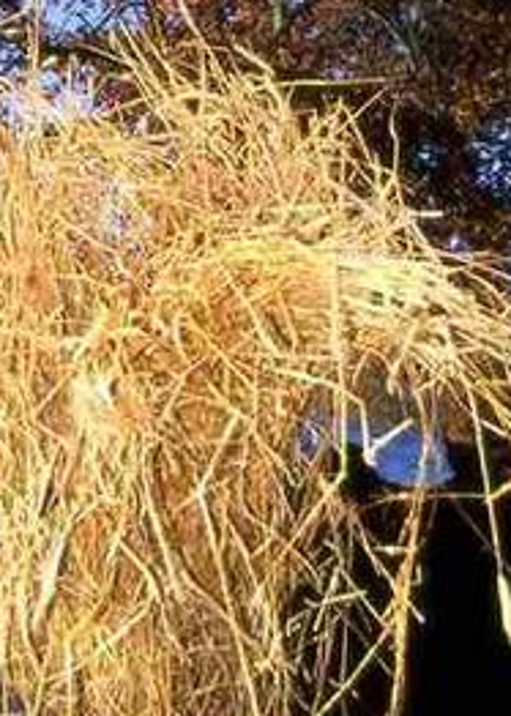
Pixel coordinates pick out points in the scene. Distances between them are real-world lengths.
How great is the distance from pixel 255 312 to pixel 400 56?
17.6m

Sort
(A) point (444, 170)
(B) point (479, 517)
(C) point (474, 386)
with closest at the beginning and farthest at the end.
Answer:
(C) point (474, 386) < (B) point (479, 517) < (A) point (444, 170)

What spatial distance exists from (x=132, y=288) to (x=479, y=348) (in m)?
0.75

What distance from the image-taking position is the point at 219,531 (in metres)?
4.73

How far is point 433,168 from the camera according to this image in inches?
845

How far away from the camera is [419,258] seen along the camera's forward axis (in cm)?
450

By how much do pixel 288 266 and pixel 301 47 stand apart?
55.6 feet

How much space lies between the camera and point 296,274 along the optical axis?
449 centimetres

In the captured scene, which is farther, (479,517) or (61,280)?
(479,517)

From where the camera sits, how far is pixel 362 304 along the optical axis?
4.33 metres

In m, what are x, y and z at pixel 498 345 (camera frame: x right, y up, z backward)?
(0.44, 0.02, -4.34)

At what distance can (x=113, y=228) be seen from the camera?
15.6 ft

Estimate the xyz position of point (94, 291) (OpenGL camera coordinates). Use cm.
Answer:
(-32, 13, -466)

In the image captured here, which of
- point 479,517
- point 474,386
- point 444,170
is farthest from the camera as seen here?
point 444,170

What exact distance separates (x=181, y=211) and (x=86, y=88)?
0.42m

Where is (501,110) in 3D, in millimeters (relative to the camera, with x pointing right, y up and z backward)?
(2317, 2328, -22317)

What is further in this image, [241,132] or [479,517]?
[479,517]

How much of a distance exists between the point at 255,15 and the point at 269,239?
16.7 m

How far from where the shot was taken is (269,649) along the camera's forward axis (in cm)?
465

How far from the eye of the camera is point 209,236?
464 centimetres

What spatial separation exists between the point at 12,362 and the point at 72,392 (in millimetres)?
169

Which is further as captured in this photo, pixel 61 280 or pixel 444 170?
pixel 444 170

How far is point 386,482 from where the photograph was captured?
27.7 ft
